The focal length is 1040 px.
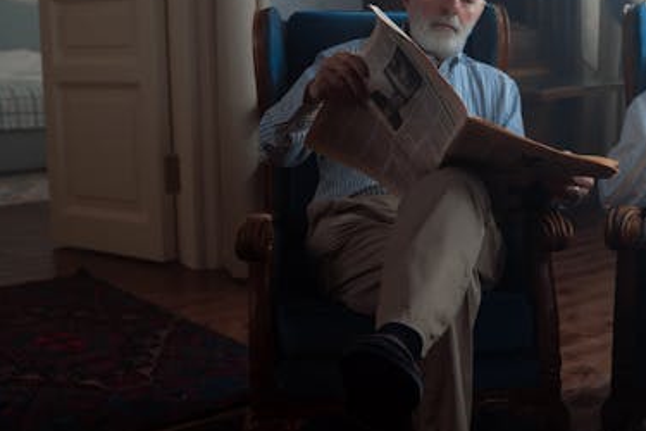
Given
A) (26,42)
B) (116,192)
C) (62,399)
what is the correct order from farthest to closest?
(26,42), (116,192), (62,399)

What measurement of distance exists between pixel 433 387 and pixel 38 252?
286cm

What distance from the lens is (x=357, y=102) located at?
197cm

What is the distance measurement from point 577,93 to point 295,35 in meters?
2.57

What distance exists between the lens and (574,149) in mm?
5283

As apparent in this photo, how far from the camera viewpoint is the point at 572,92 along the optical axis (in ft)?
15.4

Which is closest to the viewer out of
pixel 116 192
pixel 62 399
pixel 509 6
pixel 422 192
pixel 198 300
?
pixel 422 192

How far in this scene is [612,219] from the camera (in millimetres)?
2012

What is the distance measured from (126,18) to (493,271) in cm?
242

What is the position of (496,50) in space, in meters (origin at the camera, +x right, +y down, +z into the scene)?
(0.42, -0.40, 2.49)

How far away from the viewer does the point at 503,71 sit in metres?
2.42

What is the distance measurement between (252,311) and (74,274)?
2.07 m

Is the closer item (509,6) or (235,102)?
(235,102)

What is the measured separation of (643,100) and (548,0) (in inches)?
117

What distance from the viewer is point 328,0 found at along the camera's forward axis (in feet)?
14.8

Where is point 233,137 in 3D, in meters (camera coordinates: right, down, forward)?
(-0.33, -0.29, 3.84)

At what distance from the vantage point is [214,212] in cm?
398

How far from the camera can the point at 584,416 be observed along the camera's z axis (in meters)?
2.47

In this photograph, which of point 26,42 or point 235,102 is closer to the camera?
point 235,102

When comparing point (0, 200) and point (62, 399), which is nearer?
point (62, 399)

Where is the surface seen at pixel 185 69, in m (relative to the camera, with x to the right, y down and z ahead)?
(-0.51, -0.54, 3.88)

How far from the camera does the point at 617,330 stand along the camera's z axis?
81.4 inches

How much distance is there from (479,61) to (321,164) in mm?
495
